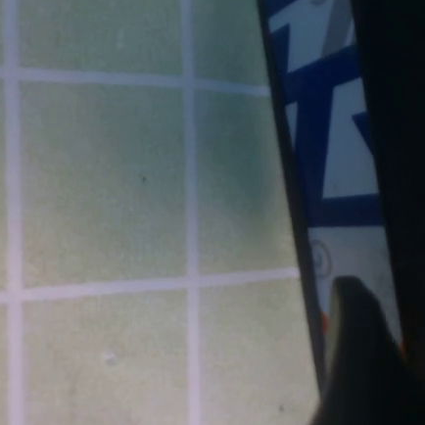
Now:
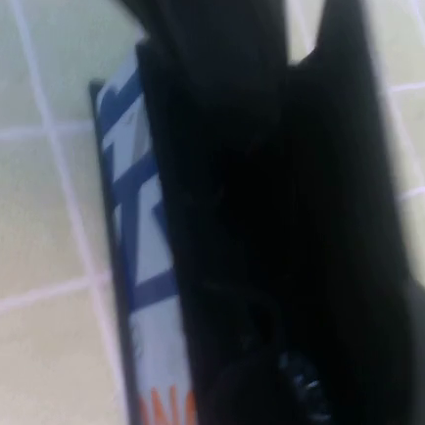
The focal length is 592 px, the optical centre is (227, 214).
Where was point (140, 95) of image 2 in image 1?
moved
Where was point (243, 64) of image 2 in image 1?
out of view
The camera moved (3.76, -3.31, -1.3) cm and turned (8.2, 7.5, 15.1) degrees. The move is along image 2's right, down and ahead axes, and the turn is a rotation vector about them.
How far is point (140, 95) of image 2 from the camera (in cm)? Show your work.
In image 1: it moved, so can't triangulate
Estimated depth ~ 16.1 cm
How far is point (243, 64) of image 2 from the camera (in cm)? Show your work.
In image 1: out of view, so can't triangulate
Estimated depth ~ 13.7 cm
